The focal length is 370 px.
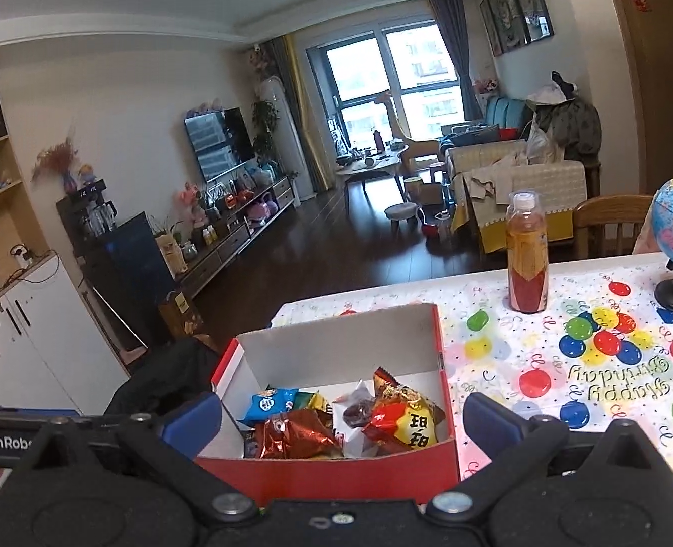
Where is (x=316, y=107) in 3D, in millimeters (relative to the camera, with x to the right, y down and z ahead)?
(-267, -2222, 4667)

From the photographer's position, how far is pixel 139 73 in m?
2.601

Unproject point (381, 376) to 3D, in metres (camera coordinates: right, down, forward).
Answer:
(0.048, 0.111, 0.393)

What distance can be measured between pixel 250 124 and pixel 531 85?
3164 mm

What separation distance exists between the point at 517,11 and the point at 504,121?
109.8 cm

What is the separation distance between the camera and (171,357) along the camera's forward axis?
2.243 ft

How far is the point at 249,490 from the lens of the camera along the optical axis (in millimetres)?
332

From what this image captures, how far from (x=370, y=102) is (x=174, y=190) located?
2.939m

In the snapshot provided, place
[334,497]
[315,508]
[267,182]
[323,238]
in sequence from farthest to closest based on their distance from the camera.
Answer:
[267,182] > [323,238] > [334,497] > [315,508]

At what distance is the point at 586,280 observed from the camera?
0.548 meters

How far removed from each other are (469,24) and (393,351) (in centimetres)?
475.5

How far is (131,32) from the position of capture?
223.1 centimetres

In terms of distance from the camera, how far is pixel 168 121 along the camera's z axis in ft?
9.753

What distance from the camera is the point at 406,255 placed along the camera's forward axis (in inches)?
101.30

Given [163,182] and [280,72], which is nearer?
[163,182]

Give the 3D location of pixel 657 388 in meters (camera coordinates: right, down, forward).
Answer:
(0.390, 0.128, 0.312)

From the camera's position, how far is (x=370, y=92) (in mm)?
4616

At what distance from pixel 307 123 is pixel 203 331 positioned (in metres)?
3.286

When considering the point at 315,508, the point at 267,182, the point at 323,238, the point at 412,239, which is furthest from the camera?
the point at 267,182

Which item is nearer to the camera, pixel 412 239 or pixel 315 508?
pixel 315 508

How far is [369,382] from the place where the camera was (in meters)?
0.499

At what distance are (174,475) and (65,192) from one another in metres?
2.583

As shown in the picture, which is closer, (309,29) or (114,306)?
(114,306)
